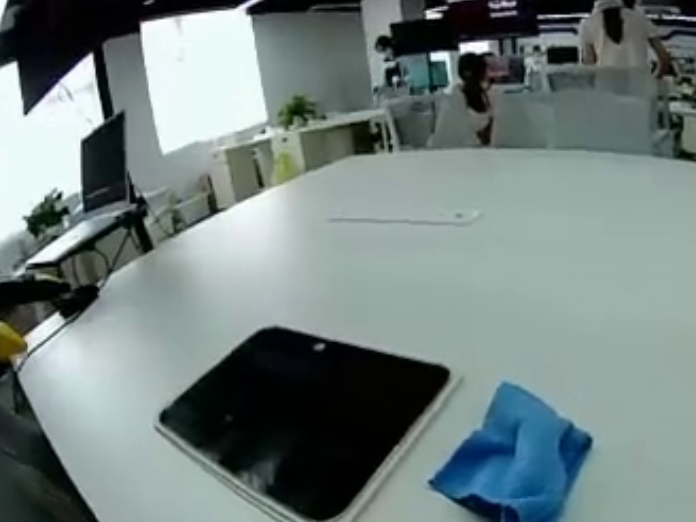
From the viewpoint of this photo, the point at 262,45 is 532.1cm away.
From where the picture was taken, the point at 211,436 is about 32.3cm away.
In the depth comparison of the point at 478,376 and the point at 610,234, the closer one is the point at 478,376.
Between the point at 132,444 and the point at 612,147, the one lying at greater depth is the point at 612,147.
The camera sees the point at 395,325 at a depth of 41.5cm.
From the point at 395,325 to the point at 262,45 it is 583.5cm.
